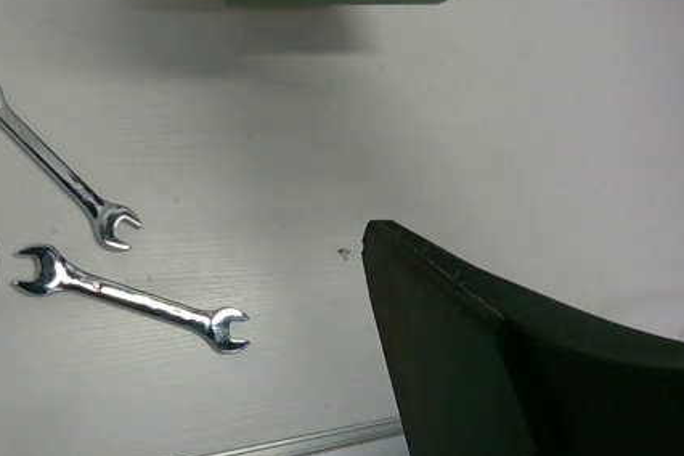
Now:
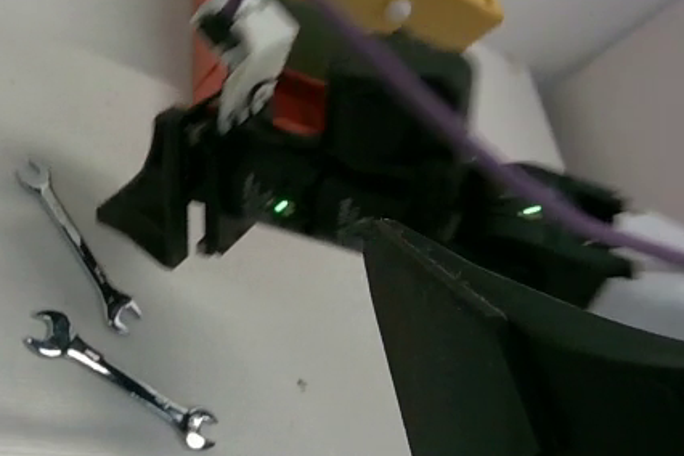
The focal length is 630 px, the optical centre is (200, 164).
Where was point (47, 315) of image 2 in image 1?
[32, 253]
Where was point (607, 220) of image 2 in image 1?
moved
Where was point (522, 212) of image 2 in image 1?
moved
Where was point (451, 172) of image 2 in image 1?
moved
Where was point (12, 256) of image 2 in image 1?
out of view
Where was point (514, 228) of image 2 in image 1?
moved
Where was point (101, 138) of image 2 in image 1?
[56, 27]
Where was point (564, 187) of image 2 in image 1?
moved
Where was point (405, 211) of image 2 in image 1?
moved
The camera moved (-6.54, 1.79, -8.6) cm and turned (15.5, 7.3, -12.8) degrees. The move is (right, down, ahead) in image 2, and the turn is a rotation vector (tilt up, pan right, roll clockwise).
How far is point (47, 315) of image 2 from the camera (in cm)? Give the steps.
In image 1: (32, 253)
Lens distortion: small
Corrected for the turn = (32, 253) rotated by (-15.5, -7.3, 12.8) degrees = (-112, 390)
Parallax in x = -112 − 47 = -159 px
Pixels from centre = -112 − 200 = -312 px
Depth = (focal length × move right − pixels from centre × move ahead) ÷ parallax = (630 × (-6.54) − (-312) × (-8.6)) ÷ (-159) = (-4120.2 − 2683.2) ÷ (-159) = -6803.4 ÷ (-159) = 42.8 cm
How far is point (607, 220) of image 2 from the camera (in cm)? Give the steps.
In image 1: it moved, so can't triangulate
Depth by eye ≈ 28.8 cm
